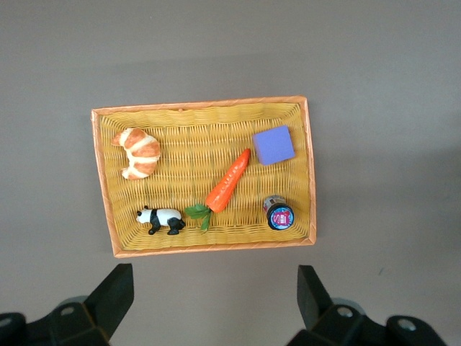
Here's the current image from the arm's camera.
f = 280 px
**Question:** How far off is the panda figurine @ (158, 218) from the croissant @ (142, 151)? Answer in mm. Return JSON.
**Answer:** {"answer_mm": 137}

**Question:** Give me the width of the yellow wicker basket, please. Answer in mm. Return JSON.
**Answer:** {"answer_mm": 278}

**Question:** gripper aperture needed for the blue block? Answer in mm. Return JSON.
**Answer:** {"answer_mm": 66}

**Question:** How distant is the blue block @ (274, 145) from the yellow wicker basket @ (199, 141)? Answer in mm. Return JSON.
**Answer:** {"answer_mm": 156}

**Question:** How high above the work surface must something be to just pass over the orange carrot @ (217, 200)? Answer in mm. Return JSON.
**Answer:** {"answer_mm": 38}

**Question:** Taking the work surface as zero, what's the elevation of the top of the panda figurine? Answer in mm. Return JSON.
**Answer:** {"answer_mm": 34}

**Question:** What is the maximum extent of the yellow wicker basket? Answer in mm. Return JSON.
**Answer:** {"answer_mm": 397}

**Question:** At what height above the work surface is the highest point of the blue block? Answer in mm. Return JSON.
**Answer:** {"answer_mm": 65}

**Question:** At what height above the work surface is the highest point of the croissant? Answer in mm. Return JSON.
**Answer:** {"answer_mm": 50}

